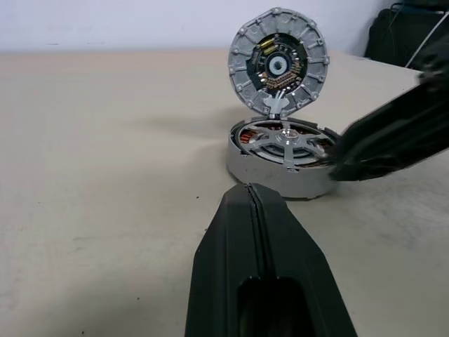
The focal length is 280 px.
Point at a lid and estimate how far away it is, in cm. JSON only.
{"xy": [278, 61], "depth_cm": 24.1}
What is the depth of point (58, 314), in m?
0.123
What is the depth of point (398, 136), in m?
0.150
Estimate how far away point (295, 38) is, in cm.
23.0
